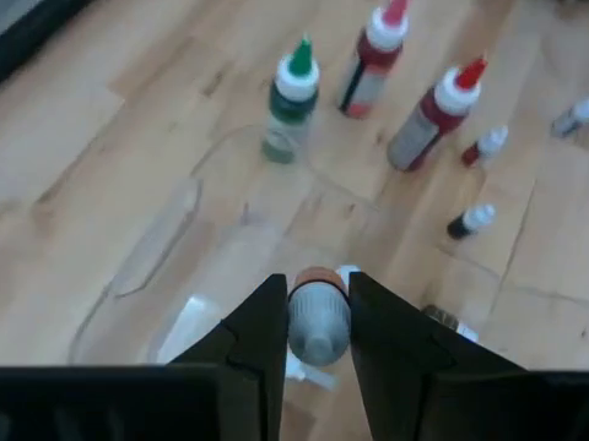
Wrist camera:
gripper translation to the green bottle located at (295, 87):
Left 0.005 metres, then up 0.051 metres, then forward 0.174 metres
